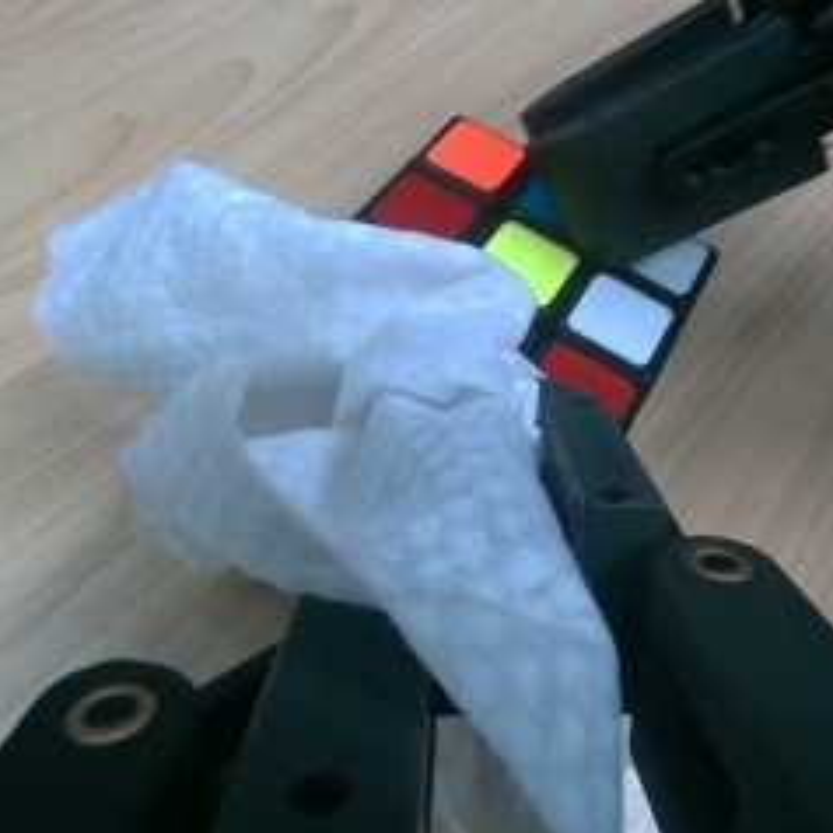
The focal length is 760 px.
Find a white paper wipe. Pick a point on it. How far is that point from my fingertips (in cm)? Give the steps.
Where the fingertips would meet: pixel (499, 464), depth ≈ 11.2 cm
White paper wipe: pixel (330, 463), depth ≈ 7.2 cm
Ahead = object depth − fingertip depth = 7.2 − 11.2 = -4.0 cm
Right of the fingertips ≈ -2.0 cm
Down from the fingertips ≈ -0.2 cm
Straight-line distance = √(ahead² + right² + down²) = √((-4.0)² + (-2.0)² + (-0.2)²) = 4.5 cm
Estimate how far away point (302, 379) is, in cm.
8.6
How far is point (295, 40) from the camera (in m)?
0.237
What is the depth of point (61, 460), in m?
0.152
